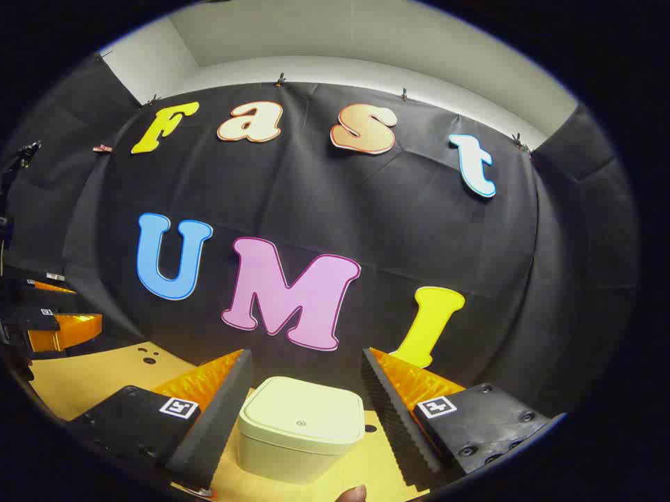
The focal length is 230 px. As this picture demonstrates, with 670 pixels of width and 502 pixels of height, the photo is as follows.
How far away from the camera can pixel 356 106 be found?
23.45 inches

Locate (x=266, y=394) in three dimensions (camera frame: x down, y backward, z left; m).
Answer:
(0.297, -0.314, 0.116)

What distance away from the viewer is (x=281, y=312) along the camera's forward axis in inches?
22.37

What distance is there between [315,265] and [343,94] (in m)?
0.674

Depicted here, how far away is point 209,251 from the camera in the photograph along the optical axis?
0.572 metres

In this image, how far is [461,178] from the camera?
57.4cm

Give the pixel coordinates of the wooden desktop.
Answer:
(90, 376)

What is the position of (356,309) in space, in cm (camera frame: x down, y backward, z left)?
(17.0, -56.5, -5.8)

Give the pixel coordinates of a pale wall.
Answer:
[349, 42]

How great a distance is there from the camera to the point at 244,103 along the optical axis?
58.4cm

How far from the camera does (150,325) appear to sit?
23.20 inches

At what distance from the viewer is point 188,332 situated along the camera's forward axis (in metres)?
0.592

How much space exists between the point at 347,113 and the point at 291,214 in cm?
42.6

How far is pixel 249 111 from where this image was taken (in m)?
0.589

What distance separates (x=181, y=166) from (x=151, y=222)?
0.235 metres

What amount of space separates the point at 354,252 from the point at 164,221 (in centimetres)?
59.0
